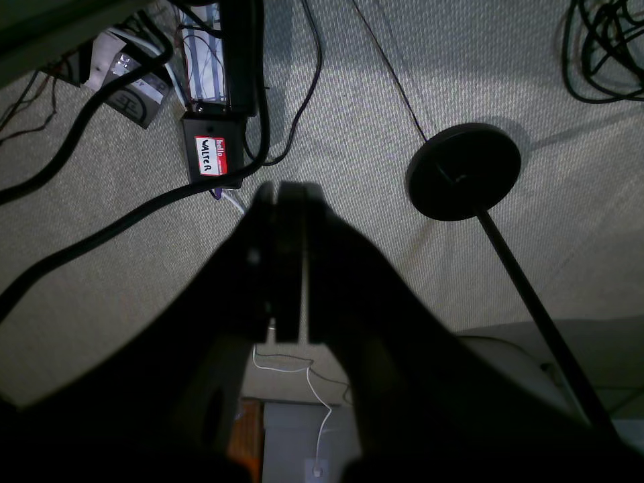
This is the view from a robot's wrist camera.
* **the surface at (x=546, y=252) distance to camera:** 82.9 cm
* **labelled box (x, y):** (x=211, y=156)
